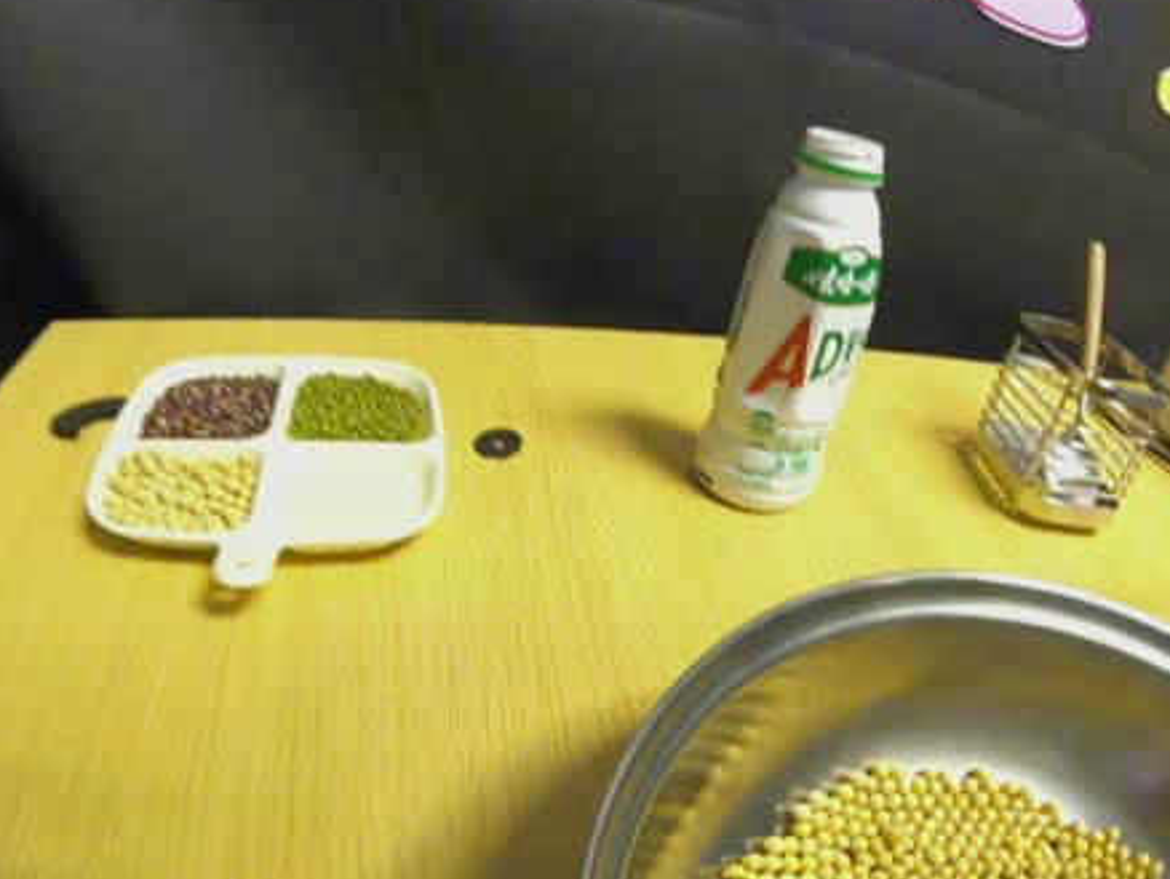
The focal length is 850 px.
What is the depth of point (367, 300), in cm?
58.9
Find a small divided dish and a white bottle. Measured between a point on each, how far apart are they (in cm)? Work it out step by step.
Small divided dish: at (337, 490), depth ≈ 35.7 cm
White bottle: at (813, 257), depth ≈ 32.6 cm
Gap in the image plane ≈ 22.9 cm
Depth gap = 35.7 − 32.6 = 3.1 cm
Distance = √(gap in the image plane² + depth gap²) = √(22.9² + 3.1²) = 23.1 cm
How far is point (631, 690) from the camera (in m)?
0.298
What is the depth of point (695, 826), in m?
0.220
